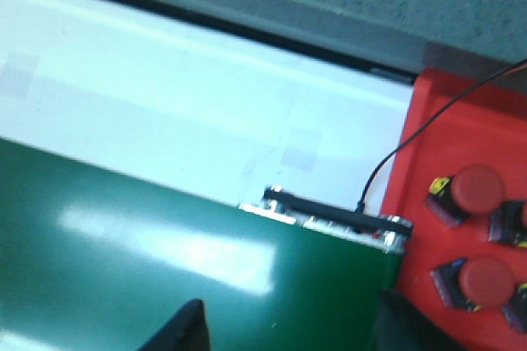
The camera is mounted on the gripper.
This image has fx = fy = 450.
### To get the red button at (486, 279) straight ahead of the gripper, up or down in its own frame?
Down.

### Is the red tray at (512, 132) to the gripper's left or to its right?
Right.

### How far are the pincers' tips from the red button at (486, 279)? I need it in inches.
9.6in.

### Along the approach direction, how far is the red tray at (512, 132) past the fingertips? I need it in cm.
31.2cm.

